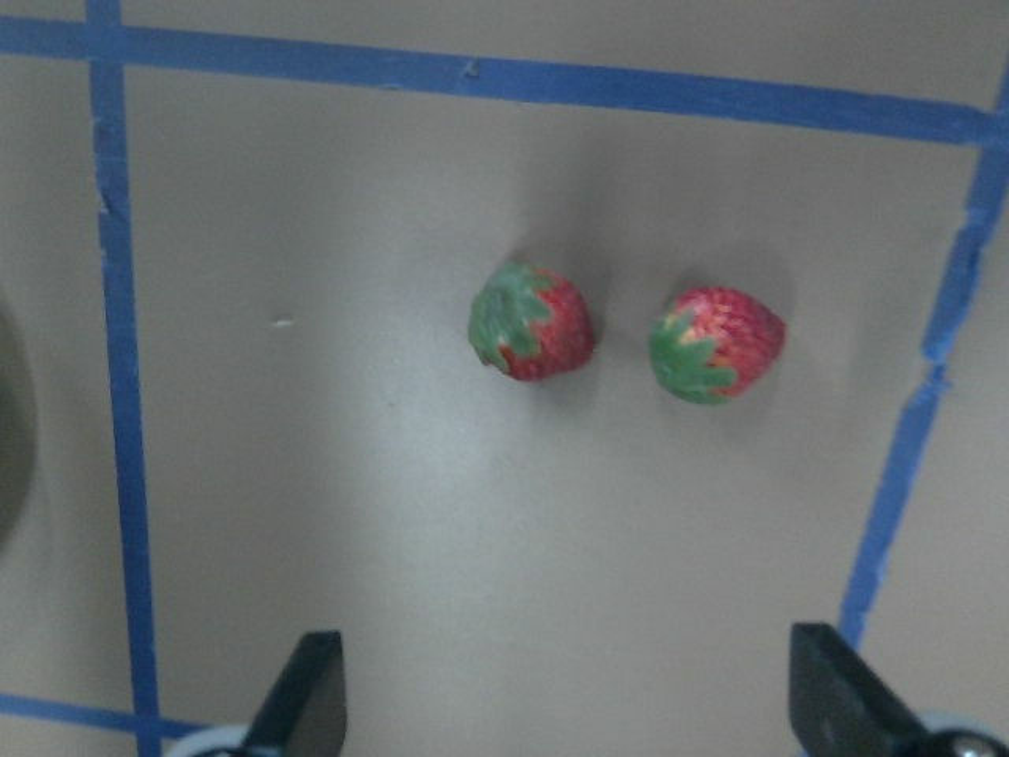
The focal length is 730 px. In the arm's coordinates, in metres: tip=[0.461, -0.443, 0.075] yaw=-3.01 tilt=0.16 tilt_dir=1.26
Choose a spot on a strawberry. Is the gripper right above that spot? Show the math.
Strawberry: pixel (530, 327)
Spot straight below the gripper: (563, 508)
Error right in the image ~ -0.009 m
Error up in the image ~ 0.064 m
Image right, in the arm's axes = (cos(yaw), sin(yaw)) = (cos(-3.01), sin(-3.01)) = (-0.991, -0.131)
Image up, in the arm's axes = (-sin(yaw), cos(yaw)) = (0.131, -0.991)
Move = error right * image right + error up * image up = -0.009 * (-0.991, -0.131) + 0.064 * (0.131, -0.991) = (0.017, -0.062) m
Goal = tip + move = (0.461, -0.443) + (0.017, -0.062) = (0.478, -0.505) m
Distance to move = sqrt(0.017**2 + (-0.062)**2) = 0.064 m
Lined up (within 0.02 m)? 0.064 >= 0.02, so no
